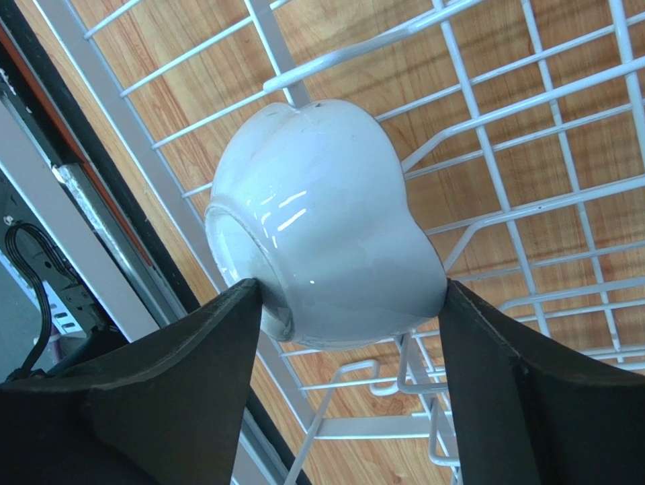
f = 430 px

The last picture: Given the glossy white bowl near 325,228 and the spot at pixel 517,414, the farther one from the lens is the glossy white bowl near 325,228.
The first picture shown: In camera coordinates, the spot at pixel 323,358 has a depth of 0.303 m.
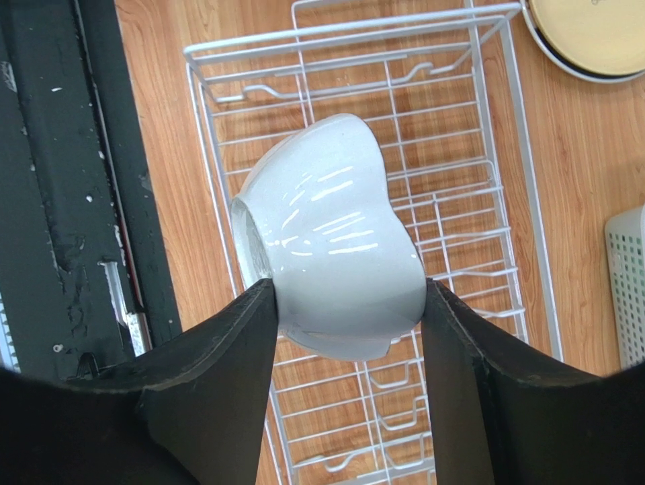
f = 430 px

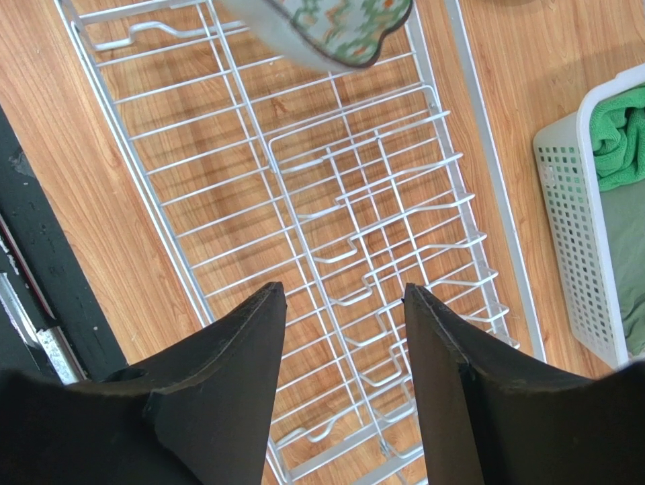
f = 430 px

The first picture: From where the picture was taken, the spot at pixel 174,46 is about 0.231 m away.
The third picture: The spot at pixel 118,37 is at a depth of 0.352 m.
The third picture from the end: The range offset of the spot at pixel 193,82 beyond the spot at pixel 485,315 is 0.133 m.
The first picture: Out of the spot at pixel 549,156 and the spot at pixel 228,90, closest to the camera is the spot at pixel 549,156.
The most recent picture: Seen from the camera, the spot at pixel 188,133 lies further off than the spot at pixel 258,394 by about 0.270 m.
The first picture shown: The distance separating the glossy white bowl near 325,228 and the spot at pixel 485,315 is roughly 0.047 m.
